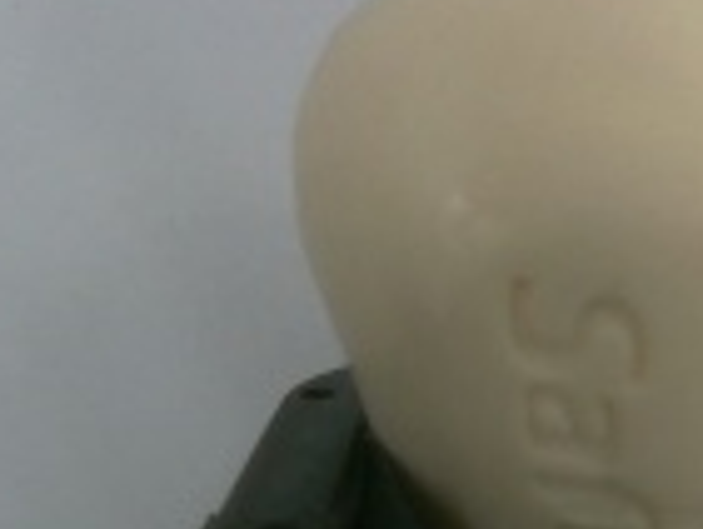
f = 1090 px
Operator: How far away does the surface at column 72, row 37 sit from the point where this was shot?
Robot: 0.127 m.
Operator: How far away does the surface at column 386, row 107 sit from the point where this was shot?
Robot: 0.076 m.
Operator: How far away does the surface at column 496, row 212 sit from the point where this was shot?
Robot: 0.070 m.
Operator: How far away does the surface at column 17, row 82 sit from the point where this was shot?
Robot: 0.129 m.
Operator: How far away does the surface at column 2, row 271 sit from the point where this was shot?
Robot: 0.134 m.
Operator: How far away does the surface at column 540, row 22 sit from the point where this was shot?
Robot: 0.074 m.
